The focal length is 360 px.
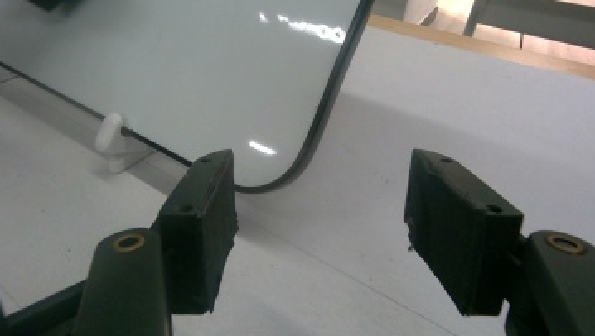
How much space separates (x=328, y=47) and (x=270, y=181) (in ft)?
0.22

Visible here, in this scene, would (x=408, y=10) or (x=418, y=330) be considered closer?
(x=418, y=330)

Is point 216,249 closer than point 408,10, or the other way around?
point 216,249

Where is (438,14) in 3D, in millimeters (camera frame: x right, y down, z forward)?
(813, -892, 2063)

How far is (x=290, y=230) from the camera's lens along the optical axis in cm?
18.9

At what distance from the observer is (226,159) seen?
0.10 meters

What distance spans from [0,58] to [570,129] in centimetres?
42.1

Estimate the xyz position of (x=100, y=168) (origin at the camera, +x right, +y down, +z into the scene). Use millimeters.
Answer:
(-121, 0, 217)

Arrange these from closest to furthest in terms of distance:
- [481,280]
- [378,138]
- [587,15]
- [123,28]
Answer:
[481,280], [123,28], [378,138], [587,15]

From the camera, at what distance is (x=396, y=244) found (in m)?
0.19

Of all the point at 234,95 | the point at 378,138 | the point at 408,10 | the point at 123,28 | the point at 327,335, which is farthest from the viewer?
the point at 408,10

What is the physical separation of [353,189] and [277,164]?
66 millimetres

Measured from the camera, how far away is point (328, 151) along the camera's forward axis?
0.24m

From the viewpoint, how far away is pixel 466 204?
75 millimetres

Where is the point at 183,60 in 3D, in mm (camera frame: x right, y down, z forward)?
(-61, -57, 188)

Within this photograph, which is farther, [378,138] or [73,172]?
[378,138]

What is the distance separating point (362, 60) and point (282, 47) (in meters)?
0.19

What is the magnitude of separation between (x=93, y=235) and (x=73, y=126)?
105 millimetres

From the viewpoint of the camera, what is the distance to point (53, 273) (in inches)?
6.46

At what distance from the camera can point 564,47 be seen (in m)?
1.66

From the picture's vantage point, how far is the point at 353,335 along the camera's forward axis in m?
0.15

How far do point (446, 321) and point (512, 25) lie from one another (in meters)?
1.58

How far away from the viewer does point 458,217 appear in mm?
77
